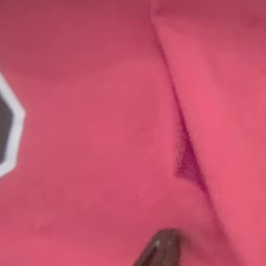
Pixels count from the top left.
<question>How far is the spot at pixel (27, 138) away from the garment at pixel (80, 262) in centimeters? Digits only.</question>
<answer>3.6</answer>
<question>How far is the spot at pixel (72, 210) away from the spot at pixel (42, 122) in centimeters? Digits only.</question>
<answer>2.6</answer>
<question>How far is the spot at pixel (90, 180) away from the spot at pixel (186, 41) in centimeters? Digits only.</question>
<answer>5.2</answer>
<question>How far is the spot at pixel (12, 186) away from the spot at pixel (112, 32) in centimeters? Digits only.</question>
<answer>5.6</answer>
